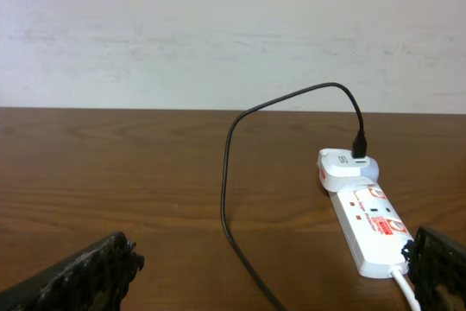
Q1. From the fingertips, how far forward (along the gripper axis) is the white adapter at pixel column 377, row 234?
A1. Looking down the gripper's axis, the fingertips are behind the white adapter at pixel column 377, row 234 by 155 mm.

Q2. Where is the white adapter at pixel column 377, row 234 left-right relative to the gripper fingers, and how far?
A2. The side-to-side move that centers the gripper on the white adapter at pixel column 377, row 234 is 115 mm right.

